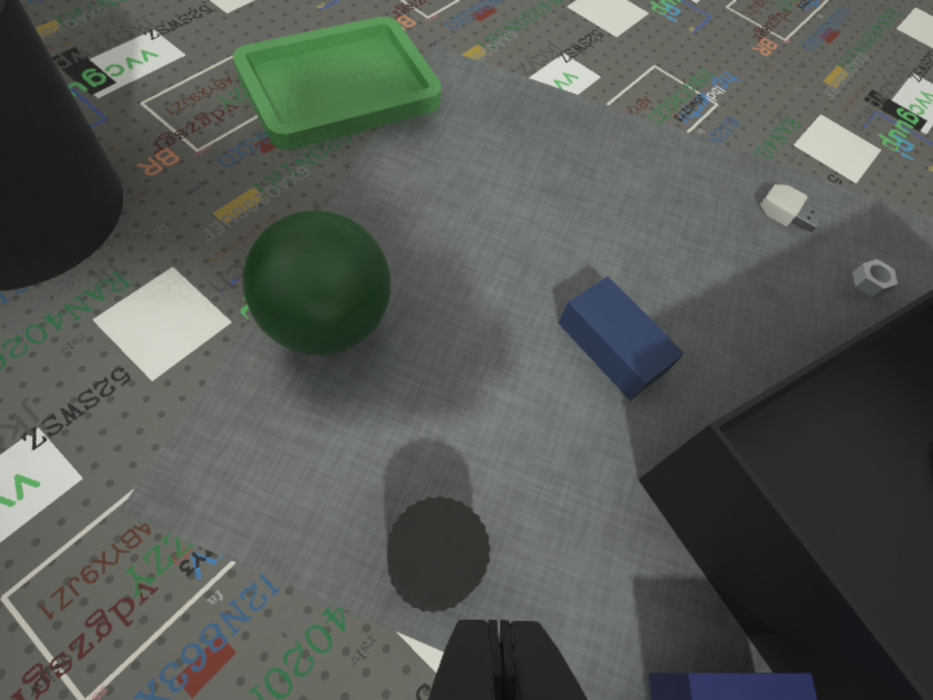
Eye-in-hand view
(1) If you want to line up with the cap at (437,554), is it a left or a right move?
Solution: Left
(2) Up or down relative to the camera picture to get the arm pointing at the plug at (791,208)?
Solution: Up
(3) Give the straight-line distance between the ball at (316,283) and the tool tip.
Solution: Approx. 0.134 m
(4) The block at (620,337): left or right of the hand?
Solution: Right
